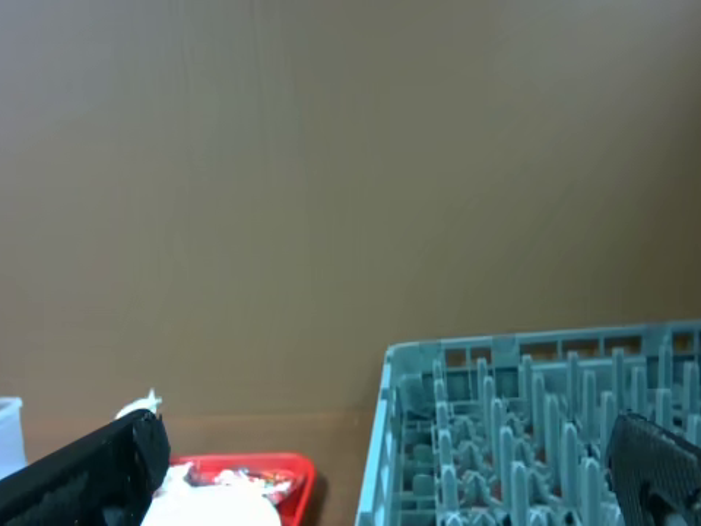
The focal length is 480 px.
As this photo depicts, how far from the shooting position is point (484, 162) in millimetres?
567

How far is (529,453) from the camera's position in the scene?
1.524ft

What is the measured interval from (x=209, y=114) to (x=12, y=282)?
15.28 inches

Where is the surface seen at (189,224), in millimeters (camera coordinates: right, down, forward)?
(-213, -51, 648)

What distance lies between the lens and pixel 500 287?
0.595m

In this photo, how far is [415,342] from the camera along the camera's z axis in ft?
1.992

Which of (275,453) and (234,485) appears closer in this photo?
(234,485)

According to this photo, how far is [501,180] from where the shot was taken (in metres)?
0.568

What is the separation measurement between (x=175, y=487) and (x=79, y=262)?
35.9cm

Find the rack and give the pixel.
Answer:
(573,462)

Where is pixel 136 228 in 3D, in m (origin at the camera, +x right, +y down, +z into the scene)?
(-0.288, -0.046, 0.662)

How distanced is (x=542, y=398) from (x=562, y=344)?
89mm

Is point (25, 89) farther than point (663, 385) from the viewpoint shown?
Yes

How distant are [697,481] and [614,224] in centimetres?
56.7

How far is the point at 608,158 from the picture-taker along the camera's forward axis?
0.541 metres

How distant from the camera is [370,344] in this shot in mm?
640

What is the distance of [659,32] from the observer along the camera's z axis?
1.655 ft

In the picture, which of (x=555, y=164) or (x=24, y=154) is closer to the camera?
(x=555, y=164)
